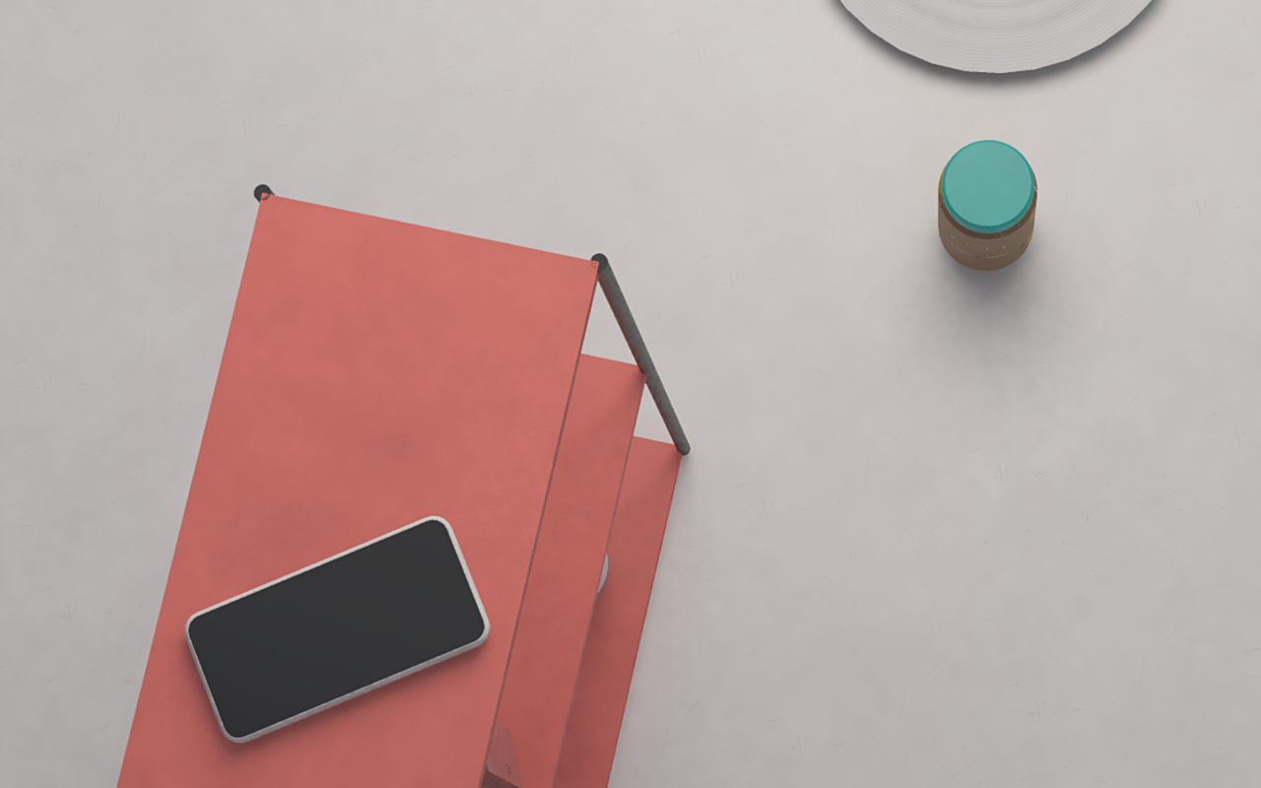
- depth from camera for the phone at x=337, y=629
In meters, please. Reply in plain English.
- The camera is 1.80 meters from the phone at x=337, y=629.
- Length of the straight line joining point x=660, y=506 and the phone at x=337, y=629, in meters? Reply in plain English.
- Somewhere around 0.64 meters.
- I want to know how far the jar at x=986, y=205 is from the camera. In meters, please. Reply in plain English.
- Estimated at 2.32 meters.
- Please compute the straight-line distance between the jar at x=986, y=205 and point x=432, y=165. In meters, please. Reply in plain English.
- 0.40 meters or so.
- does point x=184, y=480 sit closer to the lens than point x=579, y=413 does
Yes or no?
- No.
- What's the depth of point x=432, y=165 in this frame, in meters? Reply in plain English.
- Approximately 2.48 meters.
